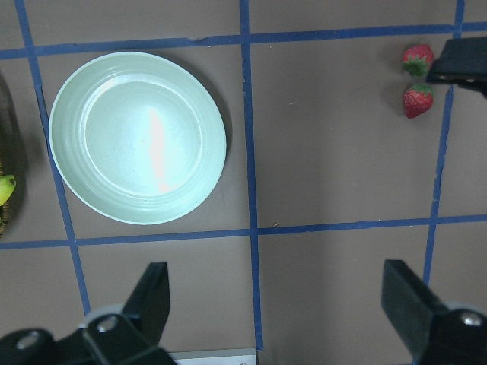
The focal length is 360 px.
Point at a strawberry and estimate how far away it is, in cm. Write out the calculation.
Position in the image: (418, 96)
Edges: (416, 84), (419, 114)
Apparent span = √((419 - 416)² + (114 - 84)²) = 30 px
Real span ≈ 3.3 cm
Depth = focal length · real span / apparent span = 360 · 3.3 / 30 = 39.6 cm
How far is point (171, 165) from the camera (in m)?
0.428
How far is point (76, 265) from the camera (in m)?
0.475
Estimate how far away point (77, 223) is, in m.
0.455
